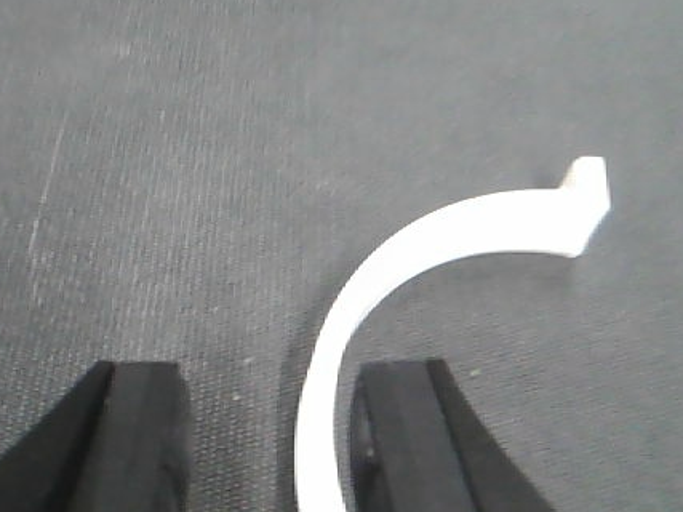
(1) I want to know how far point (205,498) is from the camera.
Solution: 21.7 cm.
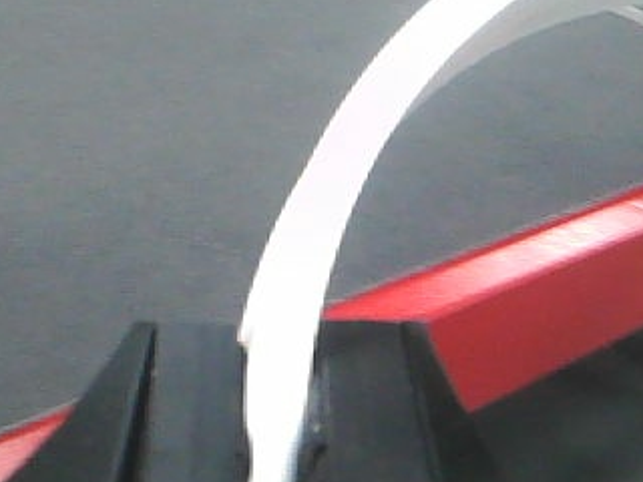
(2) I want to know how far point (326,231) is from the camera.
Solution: 11.9 cm.
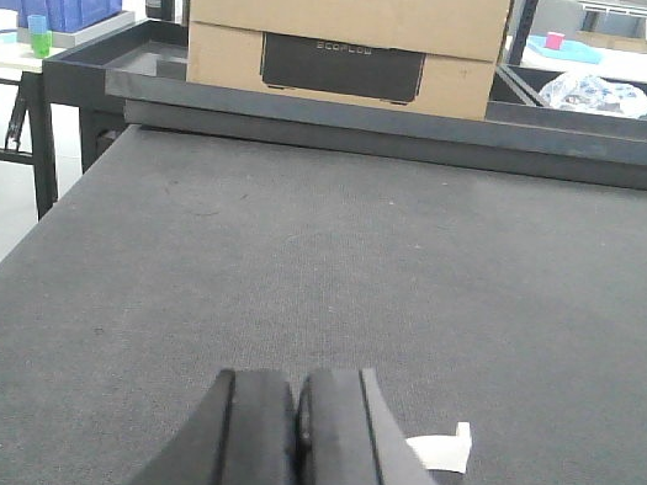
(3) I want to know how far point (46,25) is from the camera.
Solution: 134.7 cm.
